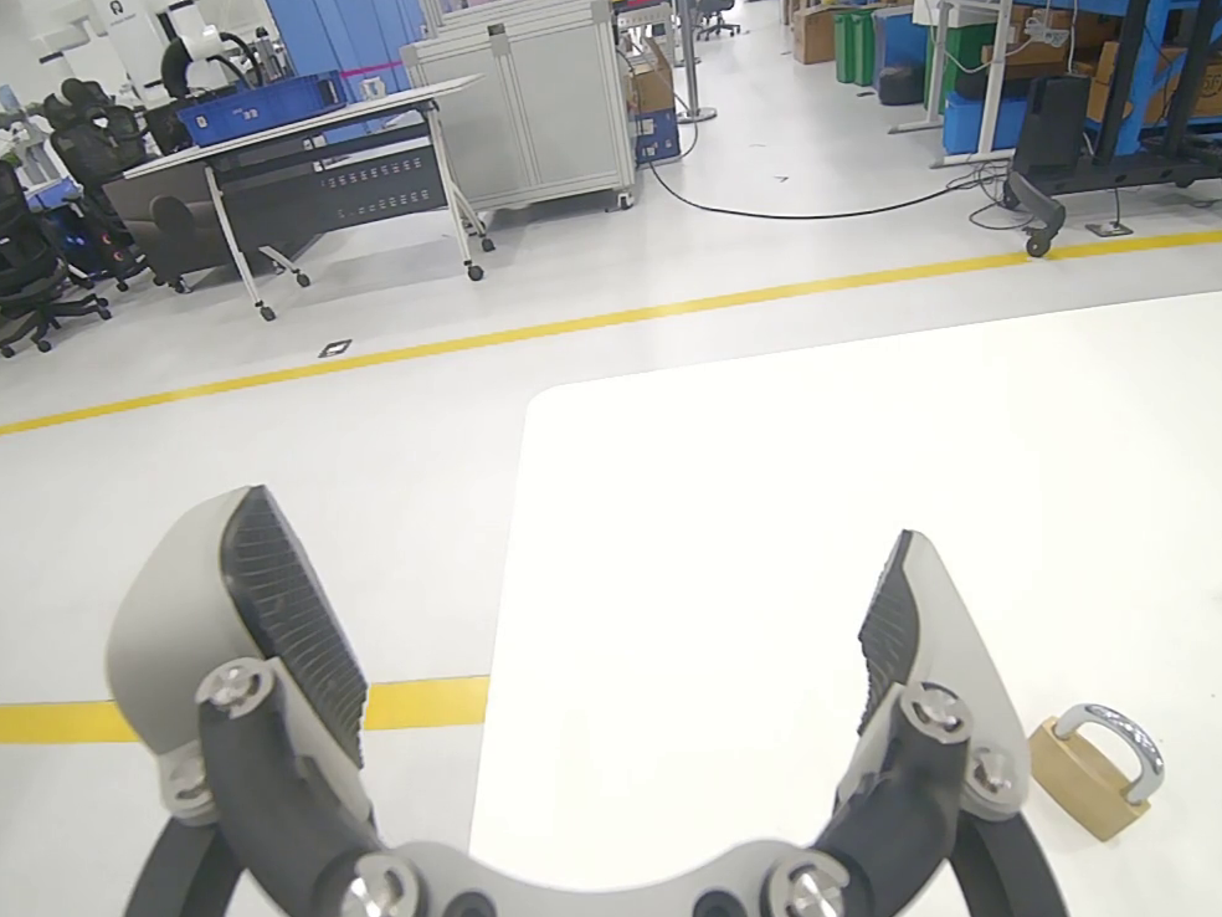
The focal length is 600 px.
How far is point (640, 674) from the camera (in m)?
0.317
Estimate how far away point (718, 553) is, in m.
0.365
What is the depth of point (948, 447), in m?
0.393
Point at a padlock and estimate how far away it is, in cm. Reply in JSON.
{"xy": [1078, 777], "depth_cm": 22.6}
